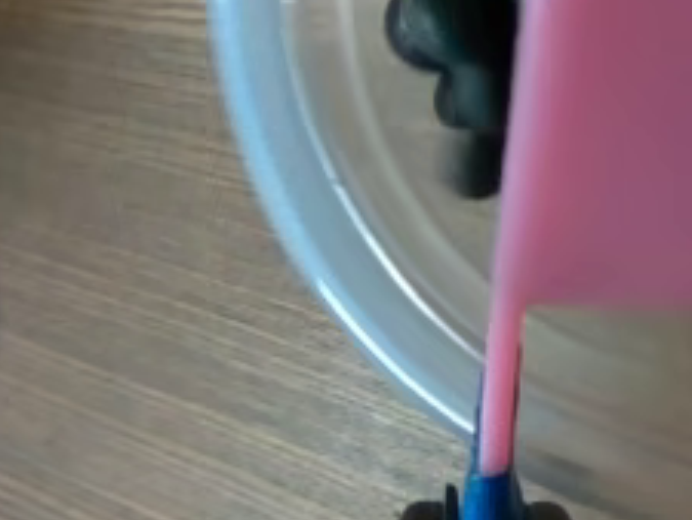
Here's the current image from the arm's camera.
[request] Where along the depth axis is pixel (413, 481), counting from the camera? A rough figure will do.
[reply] 20 cm
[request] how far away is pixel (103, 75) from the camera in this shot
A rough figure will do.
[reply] 22 cm
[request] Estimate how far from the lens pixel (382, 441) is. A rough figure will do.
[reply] 20 cm
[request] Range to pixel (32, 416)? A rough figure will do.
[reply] 28 cm
